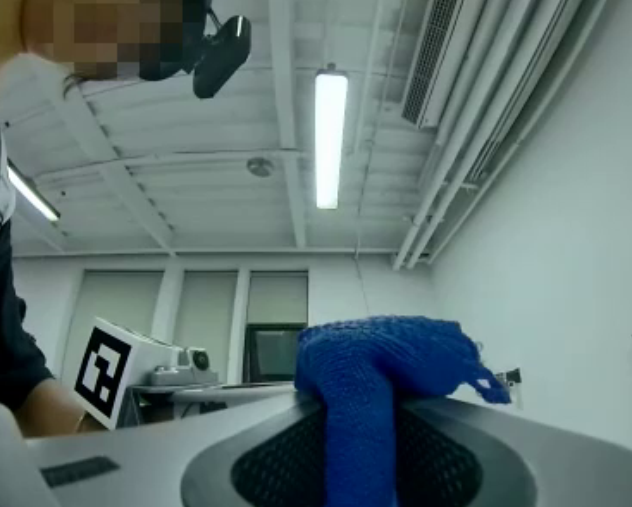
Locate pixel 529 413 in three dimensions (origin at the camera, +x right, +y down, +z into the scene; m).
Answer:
(1.414, 1.112, 1.224)

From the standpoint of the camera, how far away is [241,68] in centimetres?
153.2

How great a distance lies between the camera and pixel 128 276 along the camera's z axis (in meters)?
3.271

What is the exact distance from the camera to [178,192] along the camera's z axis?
2578 mm

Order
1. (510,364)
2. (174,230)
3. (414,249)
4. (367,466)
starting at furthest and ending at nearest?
(174,230), (414,249), (510,364), (367,466)

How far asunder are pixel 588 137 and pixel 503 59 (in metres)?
0.631

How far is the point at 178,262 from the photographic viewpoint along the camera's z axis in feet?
10.808

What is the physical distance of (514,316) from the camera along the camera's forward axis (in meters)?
1.521

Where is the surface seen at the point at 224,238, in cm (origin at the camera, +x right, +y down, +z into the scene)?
(-113.9, -18.3, 325.9)

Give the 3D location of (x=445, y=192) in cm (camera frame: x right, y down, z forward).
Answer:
(108.3, -53.7, 201.0)

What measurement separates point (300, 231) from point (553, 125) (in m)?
2.441

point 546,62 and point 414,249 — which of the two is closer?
point 546,62

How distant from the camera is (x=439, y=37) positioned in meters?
1.068

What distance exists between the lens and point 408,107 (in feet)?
4.979

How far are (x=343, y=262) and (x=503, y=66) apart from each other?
2.568 meters

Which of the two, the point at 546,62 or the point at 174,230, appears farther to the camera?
the point at 174,230

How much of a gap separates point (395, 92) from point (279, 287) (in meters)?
2.458

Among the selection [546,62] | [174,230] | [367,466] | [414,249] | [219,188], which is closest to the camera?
[367,466]

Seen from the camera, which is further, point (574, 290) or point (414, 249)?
point (414, 249)

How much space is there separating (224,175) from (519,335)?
9.171 ft

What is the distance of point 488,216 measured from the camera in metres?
1.885

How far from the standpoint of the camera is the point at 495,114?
1282 millimetres

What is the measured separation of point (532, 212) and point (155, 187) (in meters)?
3.294
